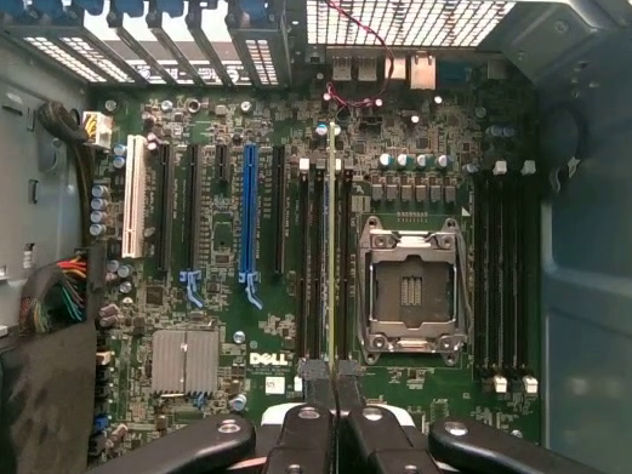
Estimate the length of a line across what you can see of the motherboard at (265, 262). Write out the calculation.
True size: about 30.4 cm
Opposite edges: (108, 270), (537, 250)
Size in pixels = sqrt((537 - 108)^2 + (270 - 250)^2) = 429 px
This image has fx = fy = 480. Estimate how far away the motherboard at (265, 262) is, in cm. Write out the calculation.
Distance from the camera = focal length * true size / size in pixels = 480 * 30.4 / 429 = 34.0 cm
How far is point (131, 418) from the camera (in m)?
0.334
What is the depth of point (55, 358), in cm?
26.6
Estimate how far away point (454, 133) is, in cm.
34.6
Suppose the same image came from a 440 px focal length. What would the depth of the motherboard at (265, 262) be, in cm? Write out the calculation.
Distance from the camera = focal length * true size / size in pixels = 440 * 30.4 / 429 = 31.2 cm
